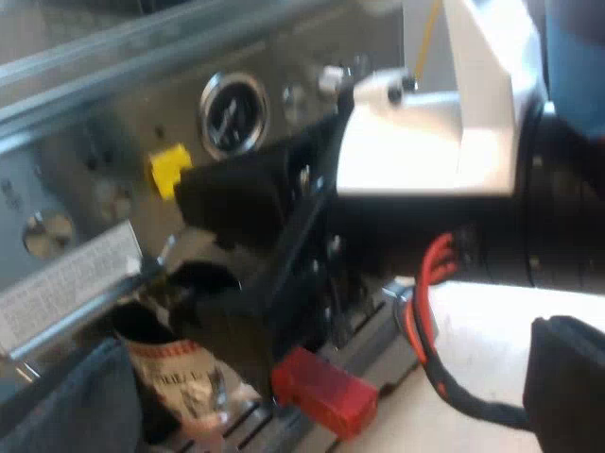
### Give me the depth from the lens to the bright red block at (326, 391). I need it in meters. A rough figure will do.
It's about 0.25 m away.

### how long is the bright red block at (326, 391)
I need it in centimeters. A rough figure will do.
5 cm.

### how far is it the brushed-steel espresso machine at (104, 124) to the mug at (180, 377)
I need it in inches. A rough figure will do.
roughly 7 in

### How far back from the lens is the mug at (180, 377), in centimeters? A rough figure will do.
Roughly 35 cm.

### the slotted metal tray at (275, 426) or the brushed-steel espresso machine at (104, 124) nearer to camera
The brushed-steel espresso machine is nearer the lens.

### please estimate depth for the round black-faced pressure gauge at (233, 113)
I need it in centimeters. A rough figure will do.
Maybe 28 cm.

